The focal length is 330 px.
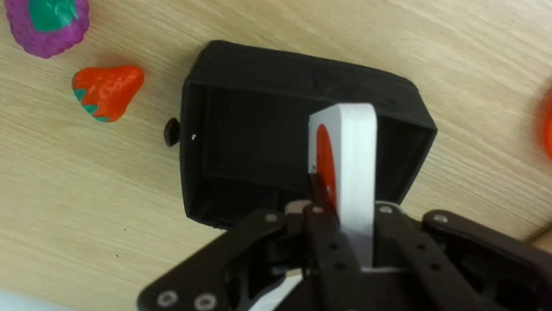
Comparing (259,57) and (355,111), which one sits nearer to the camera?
(355,111)

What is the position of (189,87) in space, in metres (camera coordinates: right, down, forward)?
(-0.055, -0.043, 0.211)

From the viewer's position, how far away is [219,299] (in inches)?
3.33

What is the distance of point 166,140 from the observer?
0.267 metres

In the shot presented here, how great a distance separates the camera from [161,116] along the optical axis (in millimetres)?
302

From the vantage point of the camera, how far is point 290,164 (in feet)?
1.059

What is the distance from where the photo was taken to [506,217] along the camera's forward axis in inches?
13.69

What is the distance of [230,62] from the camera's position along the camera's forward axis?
8.90 inches

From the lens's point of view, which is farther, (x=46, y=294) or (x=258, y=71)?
(x=46, y=294)

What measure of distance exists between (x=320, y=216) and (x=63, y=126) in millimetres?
301

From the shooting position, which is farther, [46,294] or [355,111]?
[46,294]

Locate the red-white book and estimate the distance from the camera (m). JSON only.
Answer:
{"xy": [358, 143], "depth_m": 0.118}

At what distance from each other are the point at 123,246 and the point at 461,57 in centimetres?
43.6

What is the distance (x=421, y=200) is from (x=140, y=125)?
0.291m

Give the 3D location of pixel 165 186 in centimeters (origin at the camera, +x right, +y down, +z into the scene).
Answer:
(-12.1, 3.4, 35.9)

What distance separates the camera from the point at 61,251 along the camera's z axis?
45.6 centimetres

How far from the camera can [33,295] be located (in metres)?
0.547

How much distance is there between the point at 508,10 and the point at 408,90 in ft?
0.267
